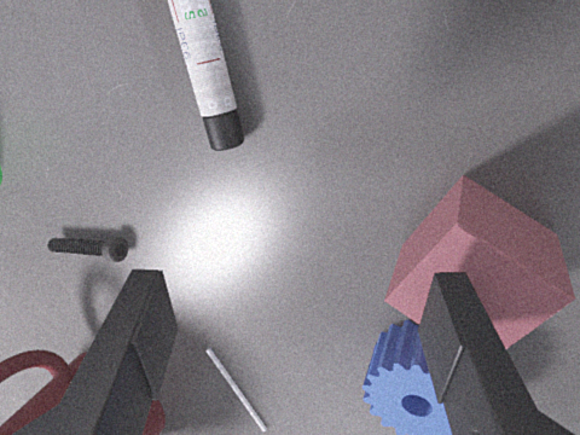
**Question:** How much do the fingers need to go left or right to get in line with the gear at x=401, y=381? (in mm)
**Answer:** right: 38 mm

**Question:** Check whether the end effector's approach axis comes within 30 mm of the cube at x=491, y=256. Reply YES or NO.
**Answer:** NO

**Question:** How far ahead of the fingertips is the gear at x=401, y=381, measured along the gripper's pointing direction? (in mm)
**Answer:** 8 mm

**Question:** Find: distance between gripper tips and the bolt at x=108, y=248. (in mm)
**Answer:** 127 mm

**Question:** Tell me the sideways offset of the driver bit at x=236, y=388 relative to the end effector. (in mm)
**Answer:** left: 33 mm

